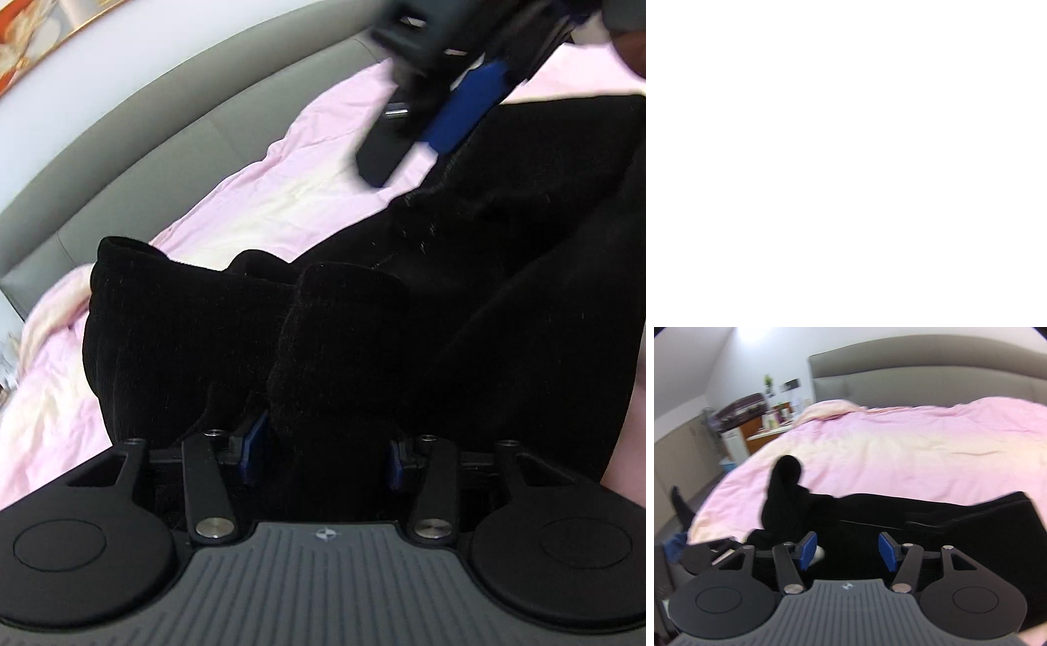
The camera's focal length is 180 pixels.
Compare the depth of the pink bed cover @ (900, 449) and the grey headboard @ (924, 373). Which is farther? Answer: Looks like the grey headboard.
Which is at a greater distance from the camera, pixel (991, 504) or pixel (790, 343)? Answer: pixel (790, 343)
Which has more distance from the camera: pixel (800, 363) or pixel (953, 511)? Answer: Pixel (800, 363) is further.
I'm wondering how far the grey headboard @ (924, 373) is from pixel (752, 526). Answer: About 120.5 cm, straight-line.
